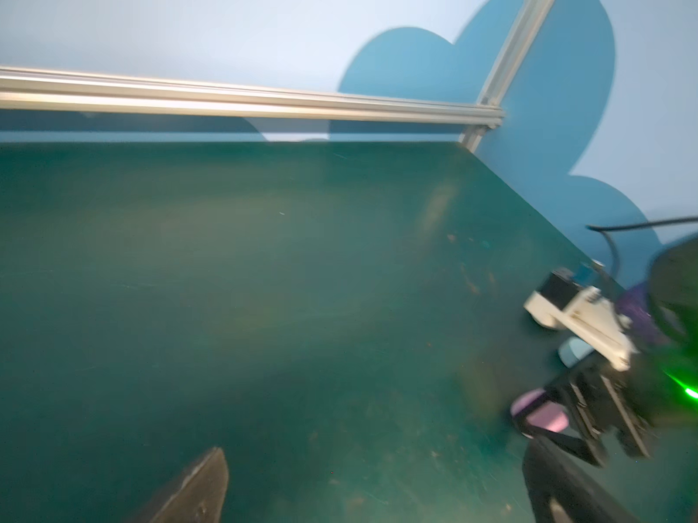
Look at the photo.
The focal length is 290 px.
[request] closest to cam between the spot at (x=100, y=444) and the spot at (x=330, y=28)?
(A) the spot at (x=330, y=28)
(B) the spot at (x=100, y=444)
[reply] (B)
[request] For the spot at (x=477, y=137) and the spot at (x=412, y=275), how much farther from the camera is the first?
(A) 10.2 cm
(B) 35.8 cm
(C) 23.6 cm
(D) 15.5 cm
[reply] (B)
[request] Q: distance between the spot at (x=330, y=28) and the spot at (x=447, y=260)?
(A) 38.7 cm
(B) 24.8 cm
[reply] (A)
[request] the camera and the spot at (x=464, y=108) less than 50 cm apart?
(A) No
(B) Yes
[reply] (A)
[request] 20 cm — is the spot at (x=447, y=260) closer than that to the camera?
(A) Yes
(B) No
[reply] (B)
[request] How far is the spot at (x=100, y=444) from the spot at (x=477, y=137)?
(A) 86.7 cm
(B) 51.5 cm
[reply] (A)
